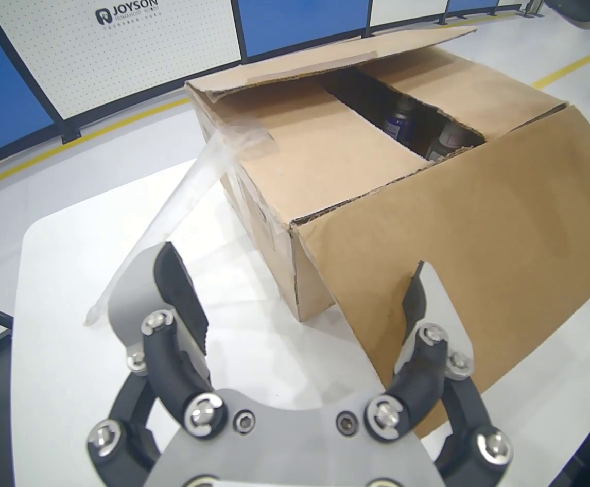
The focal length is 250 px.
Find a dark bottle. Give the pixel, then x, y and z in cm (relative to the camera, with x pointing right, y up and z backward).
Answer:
[400, 121], at (13.6, 15.7, -31.7)

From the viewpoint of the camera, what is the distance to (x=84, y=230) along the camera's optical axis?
14.12 inches

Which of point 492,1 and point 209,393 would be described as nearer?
point 209,393

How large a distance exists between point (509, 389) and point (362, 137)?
0.874ft

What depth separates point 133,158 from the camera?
156.2cm

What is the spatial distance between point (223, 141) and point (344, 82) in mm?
232

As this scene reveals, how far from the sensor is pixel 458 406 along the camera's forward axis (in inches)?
2.79

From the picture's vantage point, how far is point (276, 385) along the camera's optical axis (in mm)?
230

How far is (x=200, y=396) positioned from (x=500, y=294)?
0.17 metres

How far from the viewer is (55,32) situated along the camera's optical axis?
54.16 inches

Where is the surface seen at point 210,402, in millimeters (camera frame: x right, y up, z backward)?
(-21, -40, -59)

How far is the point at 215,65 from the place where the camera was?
207.5 centimetres

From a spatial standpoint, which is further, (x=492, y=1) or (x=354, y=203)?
(x=492, y=1)

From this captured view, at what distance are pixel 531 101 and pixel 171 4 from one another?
238.7 cm

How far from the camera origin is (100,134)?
175.9 cm

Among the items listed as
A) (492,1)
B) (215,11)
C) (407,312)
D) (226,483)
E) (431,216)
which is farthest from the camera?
(492,1)

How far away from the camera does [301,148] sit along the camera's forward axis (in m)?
0.18

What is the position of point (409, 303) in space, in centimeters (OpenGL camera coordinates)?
(5.4, -2.9, -11.5)
